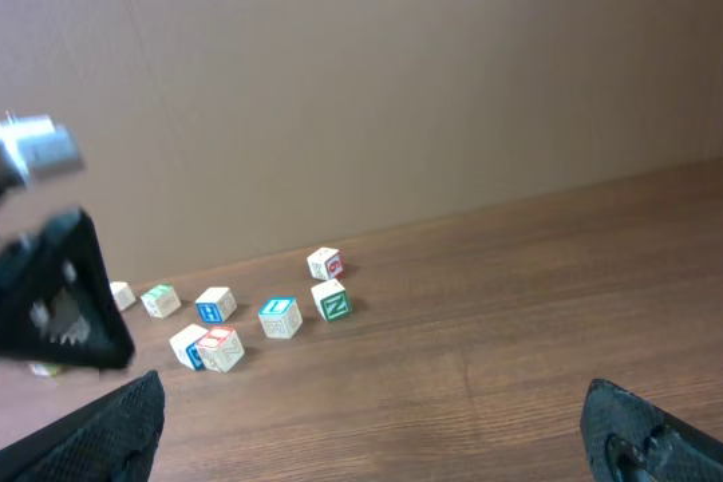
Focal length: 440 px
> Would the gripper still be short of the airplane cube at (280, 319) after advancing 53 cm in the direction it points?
nope
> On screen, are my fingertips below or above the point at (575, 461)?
above
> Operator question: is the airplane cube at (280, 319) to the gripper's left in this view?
yep
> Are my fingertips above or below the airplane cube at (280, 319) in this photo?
below
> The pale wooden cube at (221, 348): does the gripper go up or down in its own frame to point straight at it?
down
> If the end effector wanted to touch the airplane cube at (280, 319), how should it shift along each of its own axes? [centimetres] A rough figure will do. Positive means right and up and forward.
-10, -18, 29
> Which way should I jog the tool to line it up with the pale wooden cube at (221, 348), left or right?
left
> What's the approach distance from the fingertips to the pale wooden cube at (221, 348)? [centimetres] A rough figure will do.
26
